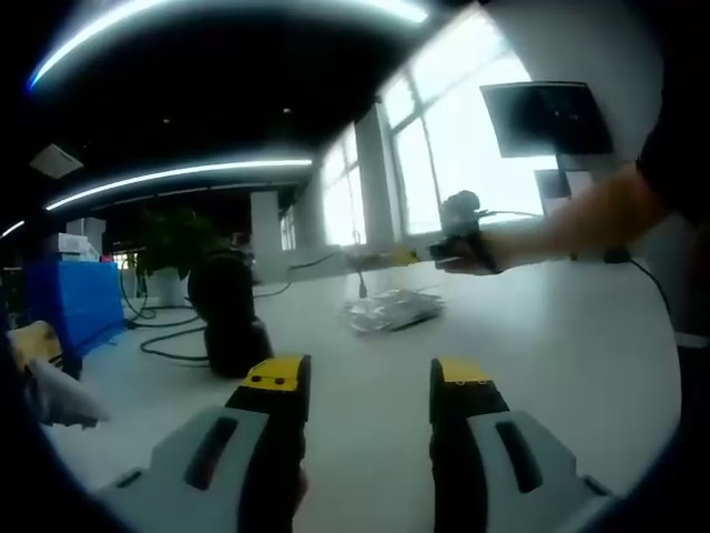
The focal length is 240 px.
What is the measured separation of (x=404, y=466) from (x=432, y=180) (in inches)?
87.16

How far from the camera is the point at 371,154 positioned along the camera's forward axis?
8.901 feet

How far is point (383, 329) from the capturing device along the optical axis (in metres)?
0.376

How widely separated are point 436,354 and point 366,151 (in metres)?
3.006

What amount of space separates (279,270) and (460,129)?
1733 millimetres

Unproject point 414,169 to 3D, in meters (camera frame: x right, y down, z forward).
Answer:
(0.486, -0.985, 2.205)

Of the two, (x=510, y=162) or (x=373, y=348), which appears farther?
(x=510, y=162)

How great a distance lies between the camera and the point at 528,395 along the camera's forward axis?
0.127m

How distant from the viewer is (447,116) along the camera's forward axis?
5.421 feet

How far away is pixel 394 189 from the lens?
8.251 ft

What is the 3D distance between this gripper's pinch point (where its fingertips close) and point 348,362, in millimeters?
162

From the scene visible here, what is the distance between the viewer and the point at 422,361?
9.57 inches

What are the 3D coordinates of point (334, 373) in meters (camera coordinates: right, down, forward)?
(-0.036, 0.120, 0.243)

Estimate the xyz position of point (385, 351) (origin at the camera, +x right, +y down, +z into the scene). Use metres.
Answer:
(0.025, 0.110, 0.292)

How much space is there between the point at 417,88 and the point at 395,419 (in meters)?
2.611

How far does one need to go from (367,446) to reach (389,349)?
180mm

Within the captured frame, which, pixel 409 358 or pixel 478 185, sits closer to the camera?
pixel 409 358

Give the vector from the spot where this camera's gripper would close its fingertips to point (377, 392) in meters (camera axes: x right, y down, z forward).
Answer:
(0.013, 0.064, 0.068)

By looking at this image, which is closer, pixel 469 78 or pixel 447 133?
pixel 469 78

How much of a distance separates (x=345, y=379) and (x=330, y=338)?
0.158 metres

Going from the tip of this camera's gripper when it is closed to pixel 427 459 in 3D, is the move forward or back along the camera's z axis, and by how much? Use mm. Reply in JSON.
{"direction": "back", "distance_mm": 25}

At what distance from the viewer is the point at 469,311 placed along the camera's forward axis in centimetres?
41.2

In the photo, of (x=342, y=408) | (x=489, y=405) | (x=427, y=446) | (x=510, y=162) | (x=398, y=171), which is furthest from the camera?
(x=398, y=171)

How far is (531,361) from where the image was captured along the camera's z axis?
0.570ft

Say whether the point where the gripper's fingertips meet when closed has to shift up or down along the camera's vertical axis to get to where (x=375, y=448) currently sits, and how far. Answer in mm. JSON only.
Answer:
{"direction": "down", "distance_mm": 66}

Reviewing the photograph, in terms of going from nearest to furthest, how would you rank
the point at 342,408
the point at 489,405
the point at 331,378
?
the point at 489,405, the point at 342,408, the point at 331,378

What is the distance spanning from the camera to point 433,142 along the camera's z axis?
6.194 ft
